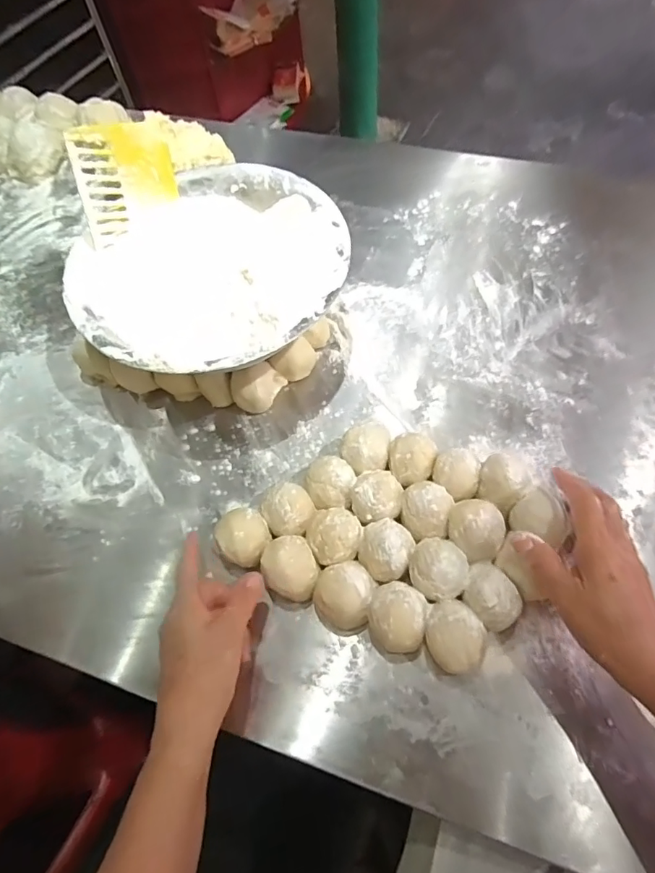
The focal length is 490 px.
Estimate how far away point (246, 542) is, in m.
0.436
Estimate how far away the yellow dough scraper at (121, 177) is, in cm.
51.6
